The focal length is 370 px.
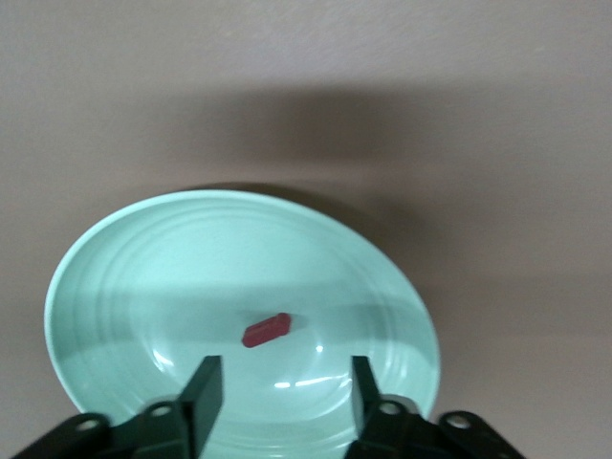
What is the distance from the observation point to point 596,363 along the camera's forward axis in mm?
202

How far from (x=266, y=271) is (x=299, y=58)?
0.097 meters

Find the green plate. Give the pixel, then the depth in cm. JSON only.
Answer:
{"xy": [114, 276], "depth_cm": 18.4}

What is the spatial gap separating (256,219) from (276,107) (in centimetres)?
4.9

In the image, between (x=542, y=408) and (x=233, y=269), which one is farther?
(x=542, y=408)

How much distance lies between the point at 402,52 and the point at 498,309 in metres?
0.135

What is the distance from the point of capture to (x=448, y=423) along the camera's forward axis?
105 mm

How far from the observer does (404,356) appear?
185 mm

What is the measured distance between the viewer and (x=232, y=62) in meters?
0.150

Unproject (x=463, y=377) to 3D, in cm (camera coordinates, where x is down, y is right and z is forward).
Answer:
(8.3, 8.9, 21.2)

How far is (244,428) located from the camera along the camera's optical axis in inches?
8.98

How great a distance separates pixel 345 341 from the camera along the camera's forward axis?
0.196 meters

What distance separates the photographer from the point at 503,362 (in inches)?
8.09

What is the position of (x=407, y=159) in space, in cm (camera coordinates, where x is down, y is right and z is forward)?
(-3.3, 4.3, 16.2)

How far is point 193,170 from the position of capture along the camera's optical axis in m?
0.170

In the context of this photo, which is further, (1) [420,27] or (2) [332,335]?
(2) [332,335]

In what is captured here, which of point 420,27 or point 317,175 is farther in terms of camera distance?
point 317,175

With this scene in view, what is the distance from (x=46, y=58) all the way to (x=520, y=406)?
11.87 inches
